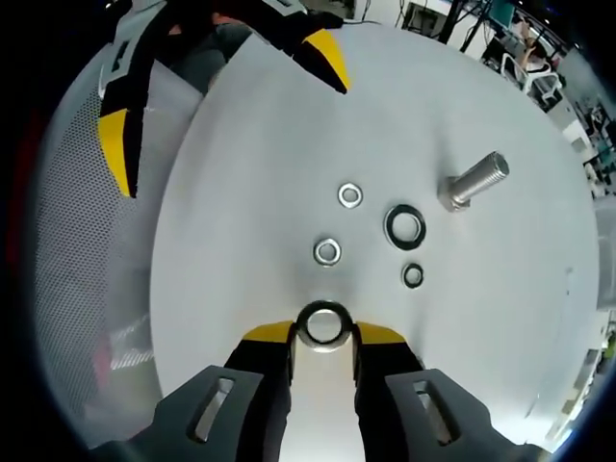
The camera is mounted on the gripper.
### For a two-finger grasp, how wide is the small washer at [349, 187] (centimeters)? Number only.
1.8

